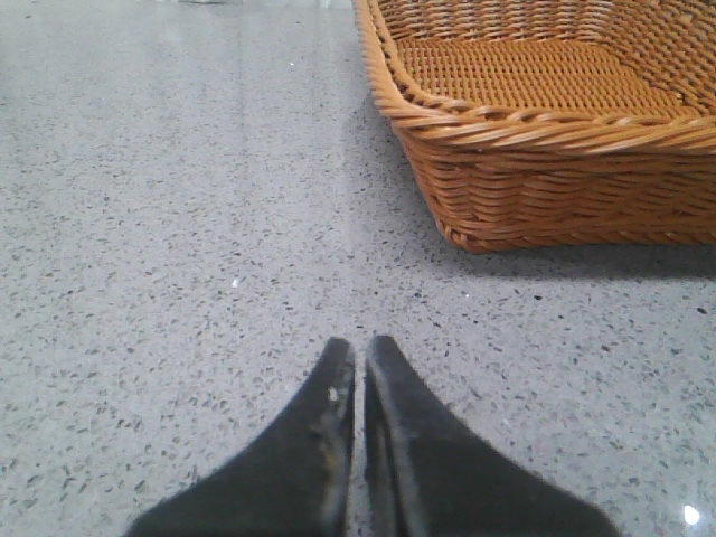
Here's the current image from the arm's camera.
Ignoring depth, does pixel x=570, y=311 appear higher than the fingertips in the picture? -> Yes.
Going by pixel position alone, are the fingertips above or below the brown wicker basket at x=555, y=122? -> In the photo, the fingertips are below the brown wicker basket at x=555, y=122.
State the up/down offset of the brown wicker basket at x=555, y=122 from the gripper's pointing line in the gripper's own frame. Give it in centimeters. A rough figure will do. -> Jog 5 centimetres up.
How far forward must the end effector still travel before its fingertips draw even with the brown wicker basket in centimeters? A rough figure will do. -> 8 centimetres along the approach axis.
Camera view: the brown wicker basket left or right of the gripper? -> Right, judging by the image.
